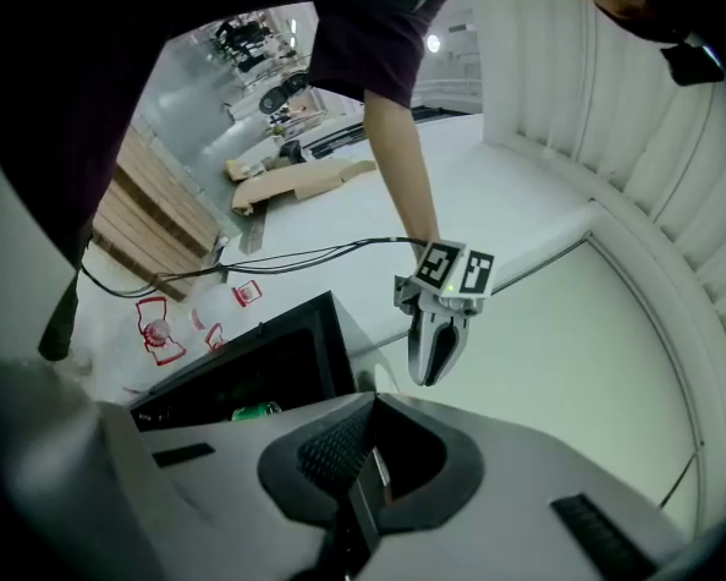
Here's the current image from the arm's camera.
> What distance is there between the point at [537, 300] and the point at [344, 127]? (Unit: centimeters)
About 525.1 cm
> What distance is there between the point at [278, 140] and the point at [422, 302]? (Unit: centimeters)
About 290.1 cm
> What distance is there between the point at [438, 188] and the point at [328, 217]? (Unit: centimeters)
About 77.3 cm
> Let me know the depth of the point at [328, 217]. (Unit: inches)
About 49.6 in
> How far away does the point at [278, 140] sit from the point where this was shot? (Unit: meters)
About 1.953 m
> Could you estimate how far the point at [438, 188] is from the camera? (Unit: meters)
About 1.073 m
